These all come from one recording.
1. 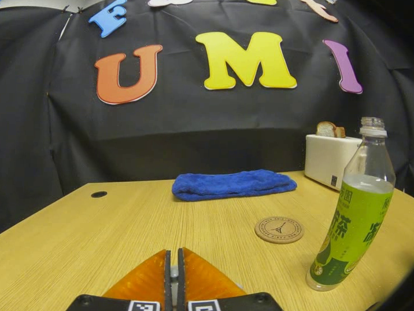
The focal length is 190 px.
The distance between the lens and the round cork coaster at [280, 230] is 27.0 cm.
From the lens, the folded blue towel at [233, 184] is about 49.5 cm away.
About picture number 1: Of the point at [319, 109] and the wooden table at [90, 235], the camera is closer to the wooden table at [90, 235].
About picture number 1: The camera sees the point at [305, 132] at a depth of 58.7 cm.
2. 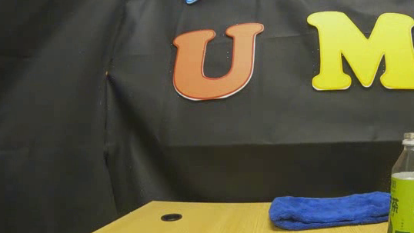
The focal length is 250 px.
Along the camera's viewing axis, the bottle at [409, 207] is 19.5 cm out.
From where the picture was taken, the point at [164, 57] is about 84.0 cm away.
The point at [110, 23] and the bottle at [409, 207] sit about 109.4 cm from each other.
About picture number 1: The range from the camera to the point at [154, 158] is 63.1 cm.
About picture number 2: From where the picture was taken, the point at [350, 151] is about 54.3 cm away.
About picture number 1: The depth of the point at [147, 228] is 30.1 cm.
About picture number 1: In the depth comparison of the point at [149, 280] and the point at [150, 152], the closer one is the point at [149, 280].
